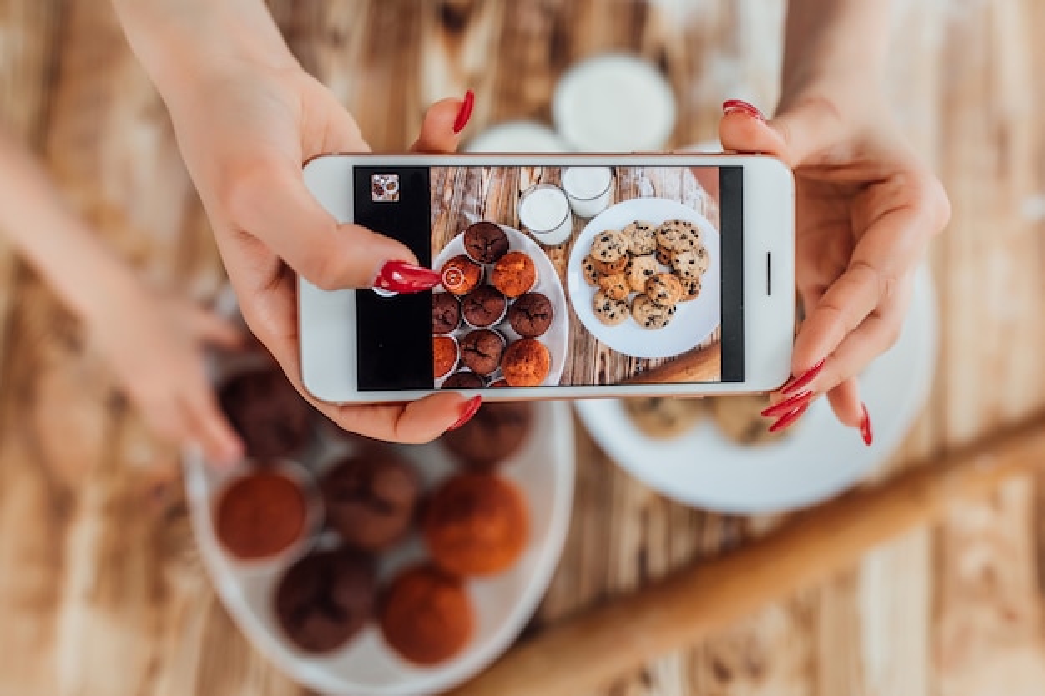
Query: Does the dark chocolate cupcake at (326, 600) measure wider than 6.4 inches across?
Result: No.
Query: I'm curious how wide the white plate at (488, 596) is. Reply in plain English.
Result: The estimated width of the white plate at (488, 596) is 9.0 inches.
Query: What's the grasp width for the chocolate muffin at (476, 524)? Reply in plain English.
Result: Edge to edge, the chocolate muffin at (476, 524) spans 2.7 inches.
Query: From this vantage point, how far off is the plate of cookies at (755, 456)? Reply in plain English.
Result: Measured from the camera, the plate of cookies at (755, 456) is 32.0 inches away.
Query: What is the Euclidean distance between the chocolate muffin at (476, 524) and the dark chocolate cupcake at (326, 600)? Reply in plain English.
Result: The segment joining the chocolate muffin at (476, 524) and the dark chocolate cupcake at (326, 600) has a length of 4.3 inches.
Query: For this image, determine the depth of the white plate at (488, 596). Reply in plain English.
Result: Along the camera's viewing axis, the white plate at (488, 596) is 31.7 inches out.
